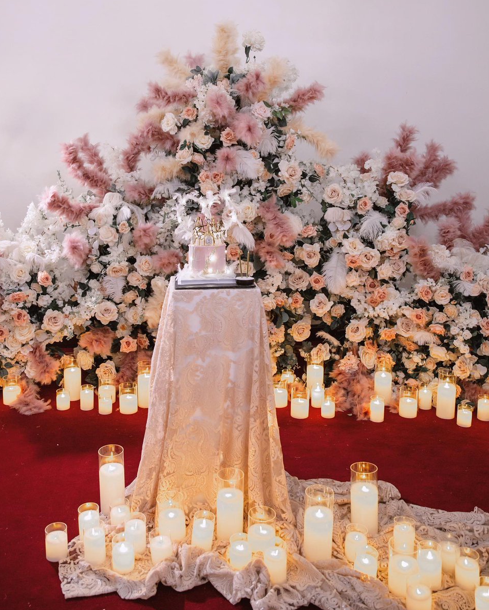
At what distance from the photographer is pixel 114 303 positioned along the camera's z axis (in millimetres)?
4157

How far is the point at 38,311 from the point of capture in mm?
4090

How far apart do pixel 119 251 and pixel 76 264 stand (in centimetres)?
31

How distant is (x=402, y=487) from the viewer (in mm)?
2985

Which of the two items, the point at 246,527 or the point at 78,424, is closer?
the point at 246,527

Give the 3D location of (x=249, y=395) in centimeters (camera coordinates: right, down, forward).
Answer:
(2, 40, 252)

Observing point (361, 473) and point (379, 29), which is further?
point (379, 29)

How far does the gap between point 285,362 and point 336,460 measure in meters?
1.19

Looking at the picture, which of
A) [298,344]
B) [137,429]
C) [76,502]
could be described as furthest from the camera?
[298,344]

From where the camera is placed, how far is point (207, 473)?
258 centimetres

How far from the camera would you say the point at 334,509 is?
2.70 meters

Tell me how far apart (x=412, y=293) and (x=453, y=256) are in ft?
1.24

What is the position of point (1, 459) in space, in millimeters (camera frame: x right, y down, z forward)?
(-1356, 862, 3220)

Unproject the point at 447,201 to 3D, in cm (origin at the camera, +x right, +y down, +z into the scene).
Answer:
(154, -78, 438)

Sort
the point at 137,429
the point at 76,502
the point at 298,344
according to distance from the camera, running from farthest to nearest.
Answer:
the point at 298,344 > the point at 137,429 > the point at 76,502

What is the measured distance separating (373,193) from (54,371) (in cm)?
262

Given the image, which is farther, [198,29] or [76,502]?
[198,29]

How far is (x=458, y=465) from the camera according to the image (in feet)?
10.6

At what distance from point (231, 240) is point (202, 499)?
1.98 meters

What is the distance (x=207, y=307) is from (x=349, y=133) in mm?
3046

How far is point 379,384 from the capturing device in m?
4.09

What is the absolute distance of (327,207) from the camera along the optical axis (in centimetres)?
424

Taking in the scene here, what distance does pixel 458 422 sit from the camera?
12.4ft
